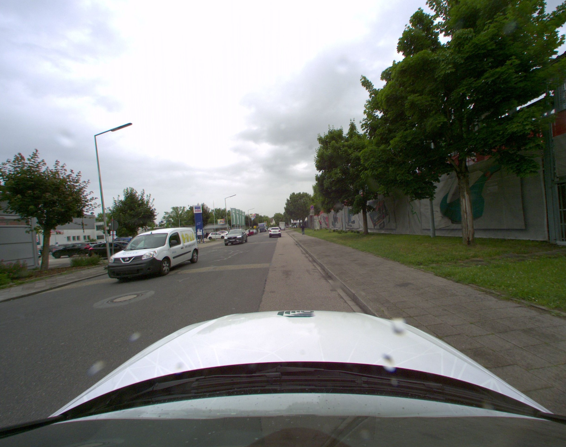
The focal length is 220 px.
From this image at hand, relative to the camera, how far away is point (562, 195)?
660 centimetres

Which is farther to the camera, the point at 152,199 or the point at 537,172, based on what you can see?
the point at 152,199

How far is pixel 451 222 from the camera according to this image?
11.3m

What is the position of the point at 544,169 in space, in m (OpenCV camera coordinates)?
(8.65, -1.77, 7.02)

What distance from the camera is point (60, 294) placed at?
283 inches

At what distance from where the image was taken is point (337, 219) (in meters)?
35.2

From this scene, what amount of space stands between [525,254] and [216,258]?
1208 cm

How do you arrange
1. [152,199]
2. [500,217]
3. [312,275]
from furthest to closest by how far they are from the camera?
[152,199] → [500,217] → [312,275]

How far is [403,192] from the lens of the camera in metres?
8.46

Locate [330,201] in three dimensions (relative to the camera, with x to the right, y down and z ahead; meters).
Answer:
(3.86, -1.73, 17.92)

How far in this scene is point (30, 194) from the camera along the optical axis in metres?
12.5

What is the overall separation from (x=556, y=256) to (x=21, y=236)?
25.3m

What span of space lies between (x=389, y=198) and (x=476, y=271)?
46.2ft

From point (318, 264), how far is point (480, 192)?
788cm

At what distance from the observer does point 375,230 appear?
20664mm

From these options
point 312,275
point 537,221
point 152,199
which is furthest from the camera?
point 152,199

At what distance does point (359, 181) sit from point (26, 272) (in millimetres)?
18519

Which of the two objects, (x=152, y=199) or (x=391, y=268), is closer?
(x=391, y=268)

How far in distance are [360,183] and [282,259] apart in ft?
26.2

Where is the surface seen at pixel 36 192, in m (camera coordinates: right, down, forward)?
(-12.92, -1.63, 12.39)

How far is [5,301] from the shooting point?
7.72 metres

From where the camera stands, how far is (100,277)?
404 inches
